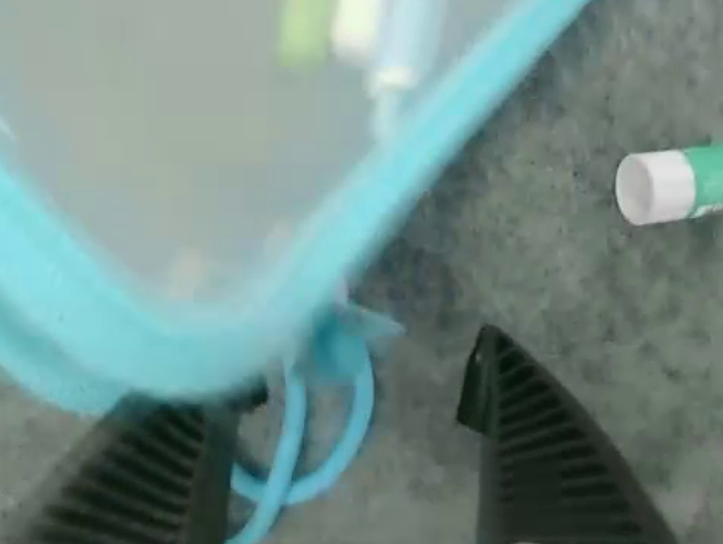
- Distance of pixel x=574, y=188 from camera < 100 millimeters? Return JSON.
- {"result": false}
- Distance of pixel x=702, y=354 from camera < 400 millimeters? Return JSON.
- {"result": true}
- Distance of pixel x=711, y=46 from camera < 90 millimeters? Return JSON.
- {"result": false}
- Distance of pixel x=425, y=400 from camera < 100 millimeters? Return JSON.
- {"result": false}
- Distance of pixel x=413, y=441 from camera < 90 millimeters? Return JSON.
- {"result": false}
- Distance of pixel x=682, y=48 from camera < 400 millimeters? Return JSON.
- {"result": true}
